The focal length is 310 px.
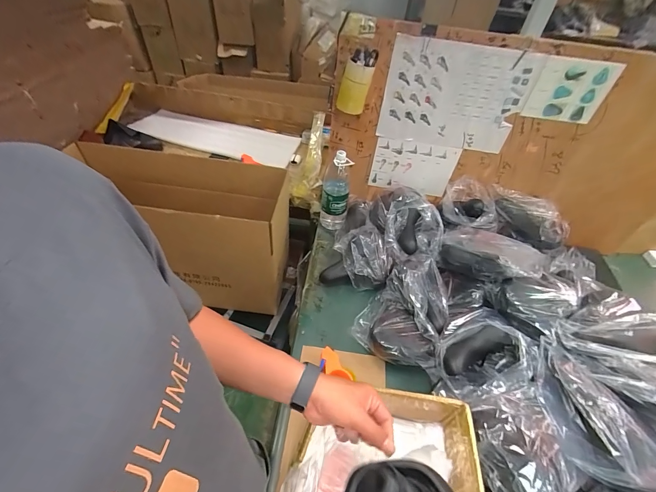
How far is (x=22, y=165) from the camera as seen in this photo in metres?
0.210

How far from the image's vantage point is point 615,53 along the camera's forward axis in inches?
32.34

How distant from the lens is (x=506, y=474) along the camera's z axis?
54.8 centimetres

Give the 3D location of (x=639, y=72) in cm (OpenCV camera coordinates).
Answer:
(80.2, -44.8, 81.1)

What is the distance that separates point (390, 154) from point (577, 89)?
54.5cm

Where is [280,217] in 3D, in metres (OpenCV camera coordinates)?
(-0.206, -0.125, 1.363)

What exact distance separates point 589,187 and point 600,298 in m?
0.517

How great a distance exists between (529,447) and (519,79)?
89.8 centimetres

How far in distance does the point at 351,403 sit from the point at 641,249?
59.01 inches

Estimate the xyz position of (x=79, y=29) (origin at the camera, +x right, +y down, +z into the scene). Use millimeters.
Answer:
(-1007, -880, 1278)

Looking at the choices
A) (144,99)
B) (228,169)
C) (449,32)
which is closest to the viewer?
(449,32)

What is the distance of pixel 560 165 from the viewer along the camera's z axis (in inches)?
40.85

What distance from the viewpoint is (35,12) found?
3.740 ft

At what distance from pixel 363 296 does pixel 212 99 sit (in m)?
1.307

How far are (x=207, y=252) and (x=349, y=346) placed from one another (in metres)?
0.600

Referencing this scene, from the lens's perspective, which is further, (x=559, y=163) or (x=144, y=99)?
(x=144, y=99)

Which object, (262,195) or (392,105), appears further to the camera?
(262,195)

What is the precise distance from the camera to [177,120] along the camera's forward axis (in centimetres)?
159.6

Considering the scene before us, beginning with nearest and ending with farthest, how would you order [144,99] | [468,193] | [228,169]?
[468,193] < [228,169] < [144,99]

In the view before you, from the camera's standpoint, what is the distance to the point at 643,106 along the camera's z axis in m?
0.861

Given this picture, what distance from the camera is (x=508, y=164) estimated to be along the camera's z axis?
1.066 metres

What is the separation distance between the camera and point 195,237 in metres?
1.074
